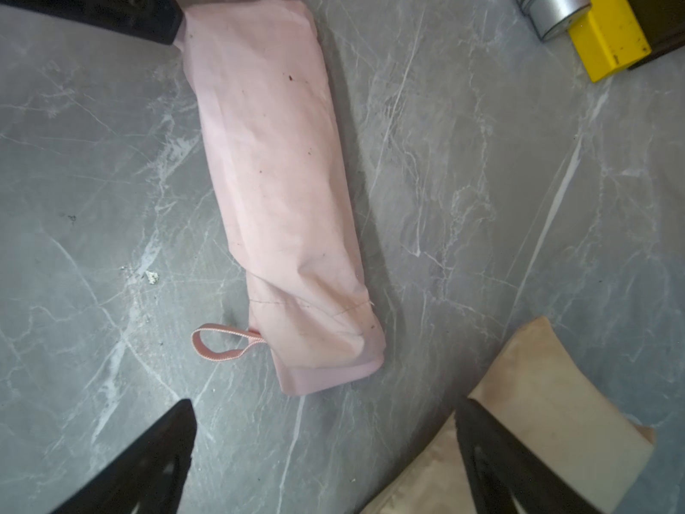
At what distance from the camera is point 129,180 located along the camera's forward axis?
15.9 cm

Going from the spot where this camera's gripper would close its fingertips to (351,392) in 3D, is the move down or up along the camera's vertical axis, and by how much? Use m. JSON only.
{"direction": "down", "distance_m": 0.023}

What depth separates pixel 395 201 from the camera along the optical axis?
17.7 centimetres

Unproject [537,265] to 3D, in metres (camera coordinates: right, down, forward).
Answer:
(0.122, 0.005, 0.187)

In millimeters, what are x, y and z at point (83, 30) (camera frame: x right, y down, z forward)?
(-154, -126, 161)

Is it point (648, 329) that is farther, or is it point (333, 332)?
point (648, 329)

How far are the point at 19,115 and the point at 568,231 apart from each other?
33.6 centimetres

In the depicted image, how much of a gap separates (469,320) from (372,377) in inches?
2.61

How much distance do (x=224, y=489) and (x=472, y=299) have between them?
0.173 metres

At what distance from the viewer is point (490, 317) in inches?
7.09

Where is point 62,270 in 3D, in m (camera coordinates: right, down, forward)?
(-0.155, 0.007, 0.152)

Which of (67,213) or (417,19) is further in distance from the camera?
(417,19)

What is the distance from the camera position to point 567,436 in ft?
0.462

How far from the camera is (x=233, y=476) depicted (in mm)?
156

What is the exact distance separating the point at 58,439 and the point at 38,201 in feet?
0.397

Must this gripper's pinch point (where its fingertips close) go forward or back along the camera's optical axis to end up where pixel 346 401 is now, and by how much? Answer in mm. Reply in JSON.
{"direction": "forward", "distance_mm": 70}

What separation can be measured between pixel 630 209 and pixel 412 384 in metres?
0.179

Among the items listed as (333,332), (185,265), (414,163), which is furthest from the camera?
(414,163)

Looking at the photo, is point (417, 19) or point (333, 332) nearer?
point (333, 332)

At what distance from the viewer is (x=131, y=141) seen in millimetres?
161

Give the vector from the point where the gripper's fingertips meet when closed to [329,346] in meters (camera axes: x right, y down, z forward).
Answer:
(-0.002, -0.010, 0.042)

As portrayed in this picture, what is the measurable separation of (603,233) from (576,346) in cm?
7.0

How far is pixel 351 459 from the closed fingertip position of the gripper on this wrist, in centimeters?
9.0

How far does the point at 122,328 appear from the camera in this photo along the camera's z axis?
154mm

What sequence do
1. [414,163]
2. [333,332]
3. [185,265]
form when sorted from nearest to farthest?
[333,332], [185,265], [414,163]

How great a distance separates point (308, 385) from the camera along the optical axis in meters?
0.152

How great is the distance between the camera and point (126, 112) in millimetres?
162
